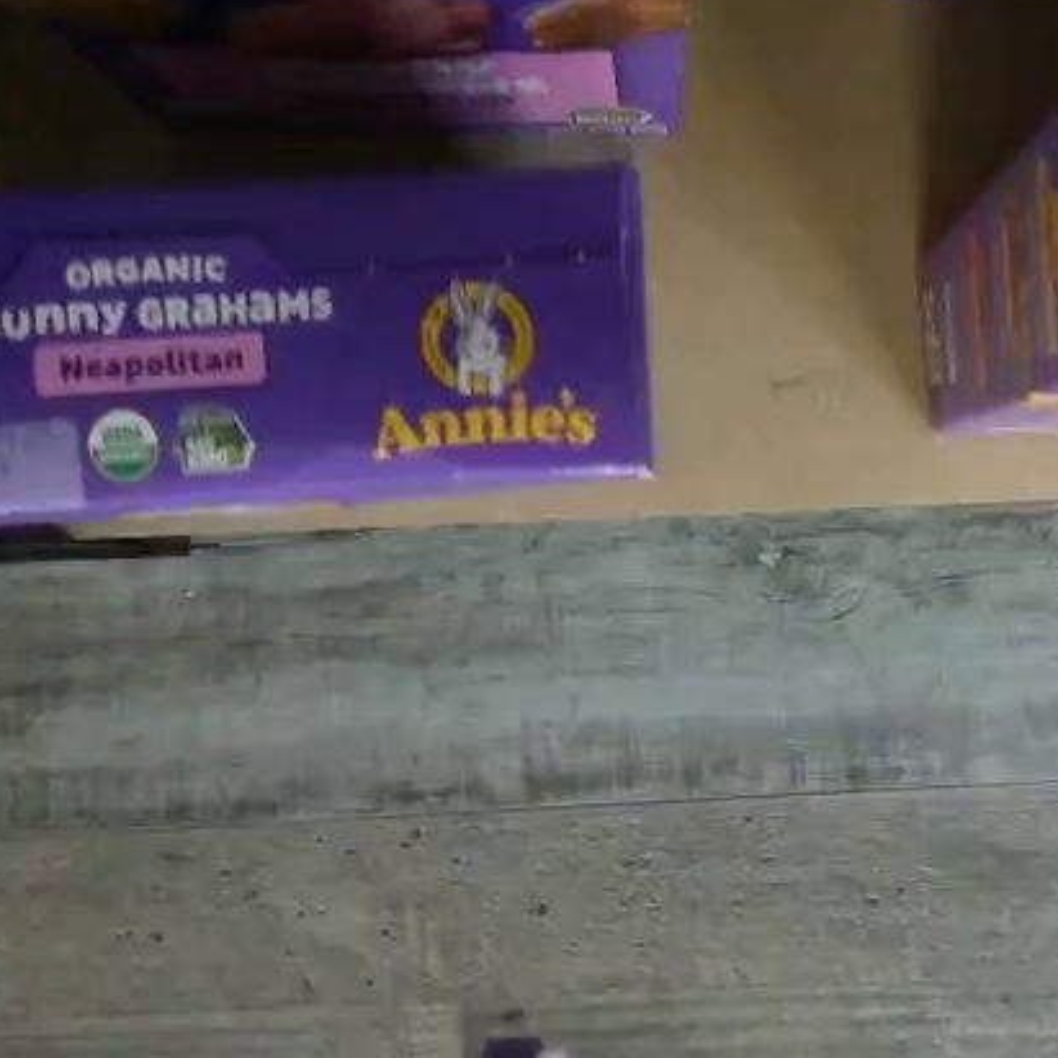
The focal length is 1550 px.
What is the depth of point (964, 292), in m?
0.357
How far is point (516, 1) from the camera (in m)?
0.301
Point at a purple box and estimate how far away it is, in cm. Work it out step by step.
Location: (377, 338)
Edges: (223, 192), (237, 506)
Apparent size = sqrt((237 - 223)^2 + (506 - 192)^2) = 314 px
Physical size ≈ 4.4 cm
Distance from the camera = focal length * physical size / apparent size = 1550 * 4.4 / 314 = 21.7 cm
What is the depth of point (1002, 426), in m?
0.383
